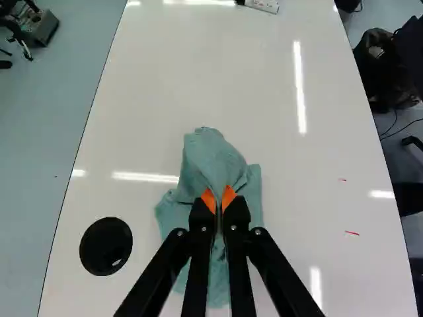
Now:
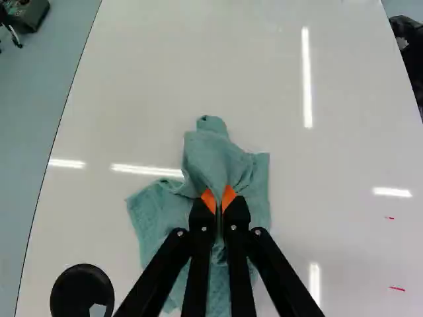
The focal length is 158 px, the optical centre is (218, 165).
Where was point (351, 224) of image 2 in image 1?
[312, 183]
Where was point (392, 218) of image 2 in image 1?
[344, 180]
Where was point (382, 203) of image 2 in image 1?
[336, 169]
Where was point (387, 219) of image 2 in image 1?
[340, 180]
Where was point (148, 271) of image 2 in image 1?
on the gripper
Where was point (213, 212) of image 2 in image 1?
on the gripper
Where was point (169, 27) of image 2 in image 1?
[173, 44]
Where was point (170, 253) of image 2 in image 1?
on the gripper
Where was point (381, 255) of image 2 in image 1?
[336, 207]
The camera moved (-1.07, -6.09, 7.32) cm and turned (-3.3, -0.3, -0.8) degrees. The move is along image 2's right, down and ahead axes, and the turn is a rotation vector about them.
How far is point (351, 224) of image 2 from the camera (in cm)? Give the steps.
Match in image 1: (312, 183)
Lens distortion: small
Corrected for the turn = (312, 183) rotated by (3.3, 0.3, 0.8) degrees = (312, 175)
Disparity in y = 175 − 224 = -49 px
Pixels from centre = 175 − 165 = 10 px
Depth = (focal length × move down − pixels from centre × move ahead) ÷ disparity = (158 × (-6.09) − 10 × 7.32) ÷ (-49) = (-962.22 − 73.2) ÷ (-49) = -1035.42 ÷ (-49) = 21.1 cm
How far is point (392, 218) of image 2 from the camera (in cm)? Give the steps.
Match in image 1: (344, 180)
Lens distortion: too large to triangulate
Depth by eye ≈ 21.3 cm
